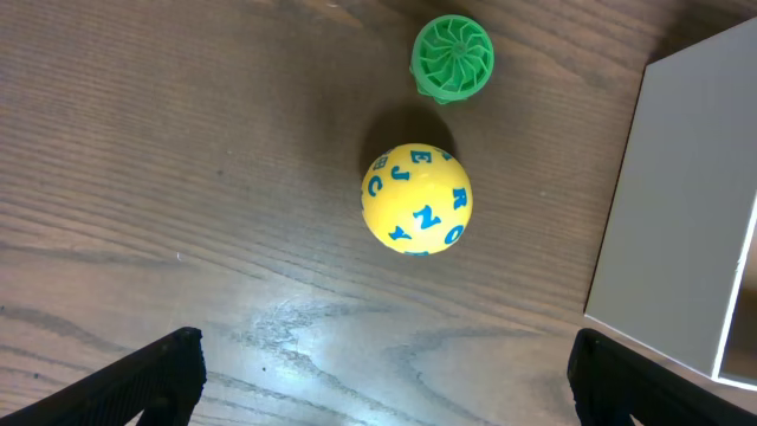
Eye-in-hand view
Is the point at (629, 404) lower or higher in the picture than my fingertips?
lower

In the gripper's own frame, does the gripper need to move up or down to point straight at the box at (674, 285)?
down

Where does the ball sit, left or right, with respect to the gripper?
right

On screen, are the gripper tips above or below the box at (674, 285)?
below

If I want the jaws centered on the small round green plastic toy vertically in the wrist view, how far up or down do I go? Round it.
up: 0.06 meters

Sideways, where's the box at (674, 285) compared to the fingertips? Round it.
right: 0.16 meters

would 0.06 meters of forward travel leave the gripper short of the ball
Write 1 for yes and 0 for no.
1

